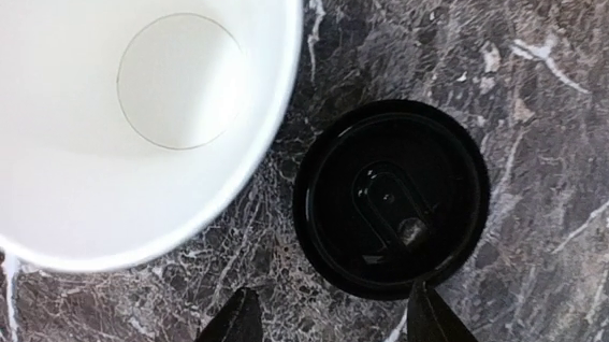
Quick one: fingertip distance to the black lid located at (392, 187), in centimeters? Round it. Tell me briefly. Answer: From the end effector fingertips to the black lid located at (392, 187) it is 8 centimeters.
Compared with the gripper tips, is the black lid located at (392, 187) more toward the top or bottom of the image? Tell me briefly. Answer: The black lid located at (392, 187) is nearer the top of the image than the gripper tips.
